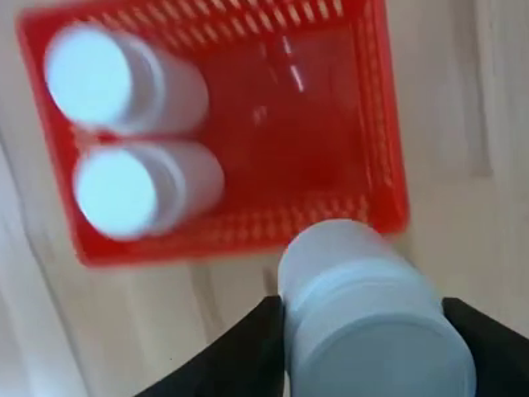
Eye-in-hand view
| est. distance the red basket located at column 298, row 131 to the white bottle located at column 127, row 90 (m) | 0.091 |
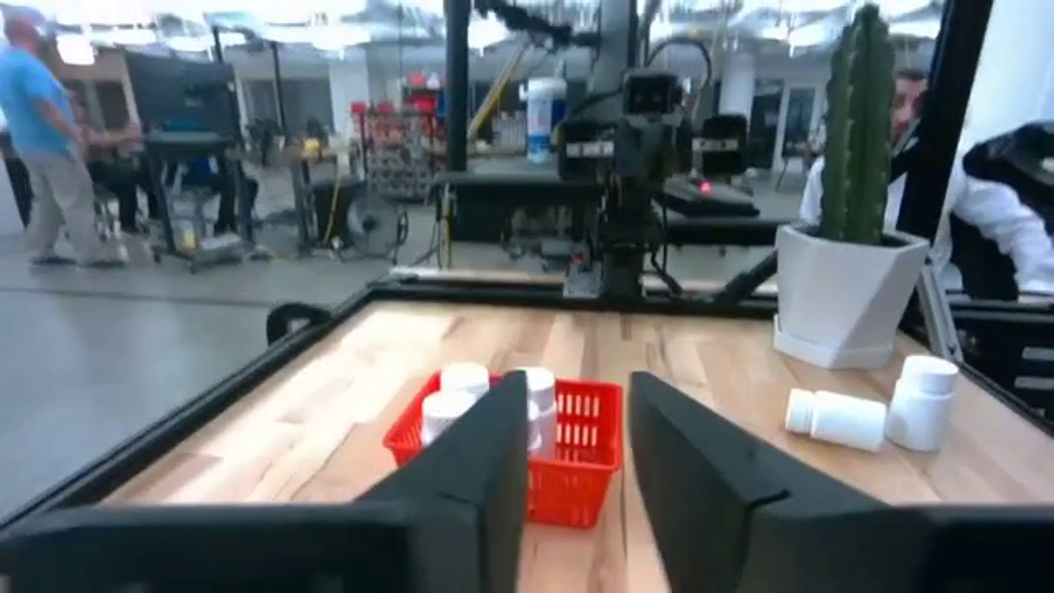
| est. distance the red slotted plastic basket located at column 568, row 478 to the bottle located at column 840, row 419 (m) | 0.243 |
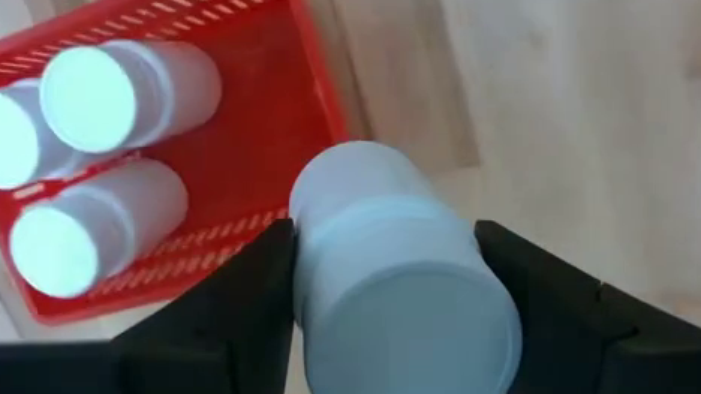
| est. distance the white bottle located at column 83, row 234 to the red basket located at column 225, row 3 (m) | 0.106 |
